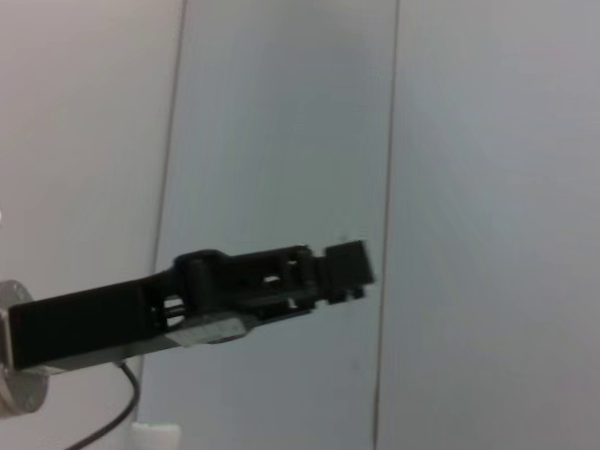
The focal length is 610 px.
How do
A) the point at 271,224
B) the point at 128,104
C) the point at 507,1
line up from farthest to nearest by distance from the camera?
the point at 128,104, the point at 271,224, the point at 507,1

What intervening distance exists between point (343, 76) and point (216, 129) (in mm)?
226

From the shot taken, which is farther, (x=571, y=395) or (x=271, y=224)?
(x=271, y=224)

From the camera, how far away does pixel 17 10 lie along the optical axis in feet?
2.655

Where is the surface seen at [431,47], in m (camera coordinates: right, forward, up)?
(0.138, 0.643, 0.185)

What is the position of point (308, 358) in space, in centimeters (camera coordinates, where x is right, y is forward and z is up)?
(0.9, 66.5, -14.6)

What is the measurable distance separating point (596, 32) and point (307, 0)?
0.374m

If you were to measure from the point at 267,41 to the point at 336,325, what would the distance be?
0.402m

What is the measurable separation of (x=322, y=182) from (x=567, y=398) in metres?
0.346

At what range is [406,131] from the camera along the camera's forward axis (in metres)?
0.646

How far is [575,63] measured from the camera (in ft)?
1.759

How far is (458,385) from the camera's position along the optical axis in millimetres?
544

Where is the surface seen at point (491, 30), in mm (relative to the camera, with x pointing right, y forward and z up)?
(185, 598, 189)

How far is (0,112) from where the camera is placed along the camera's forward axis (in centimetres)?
78.4

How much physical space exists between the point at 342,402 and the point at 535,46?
388 mm

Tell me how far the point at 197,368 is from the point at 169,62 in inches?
18.57

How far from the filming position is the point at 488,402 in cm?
52.2

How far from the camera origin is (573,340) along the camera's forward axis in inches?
19.18

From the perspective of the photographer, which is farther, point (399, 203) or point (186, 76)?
point (186, 76)

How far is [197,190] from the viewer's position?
0.865 meters

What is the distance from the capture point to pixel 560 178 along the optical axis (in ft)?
1.732

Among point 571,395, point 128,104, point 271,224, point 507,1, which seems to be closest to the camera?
point 571,395

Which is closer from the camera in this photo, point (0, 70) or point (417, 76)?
point (417, 76)
